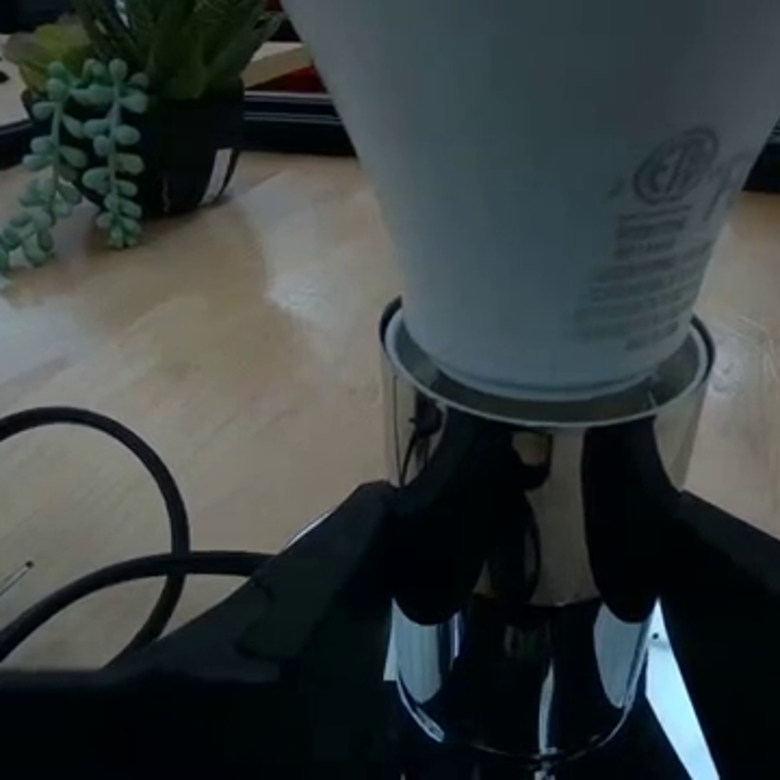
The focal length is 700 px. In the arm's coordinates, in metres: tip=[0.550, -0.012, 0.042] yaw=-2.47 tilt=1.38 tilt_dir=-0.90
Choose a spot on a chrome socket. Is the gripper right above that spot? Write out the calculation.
Chrome socket: pixel (540, 542)
Spot straight below the gripper: (506, 689)
Gap right in the picture ≈ -0.001 m
Gap up in the picture ≈ -0.019 m, ignoring height (the point only appears above the landing spot because of the viewpoint)
Picture right, in the arm's axes = (cos(yaw), sin(yaw)) = (cos(-2.47), sin(-2.47)) = (-0.783, -0.622)
Picture up, in the arm's axes = (-sin(yaw), cos(yaw)) = (0.622, -0.783)
Move = gap right × picture right + gap up × picture up = -0.001 × (-0.783, -0.622) + (-0.019) × (0.622, -0.783) = (-0.011, 0.015) m
New position = tip + move = (0.550, -0.012) + (-0.011, 0.015) = (0.539, 0.003) m
Length of the move = √((-0.011)² + 0.015²) = 0.019 m
Lined up (within 0.02 m)? 0.019 < 0.02, so yes
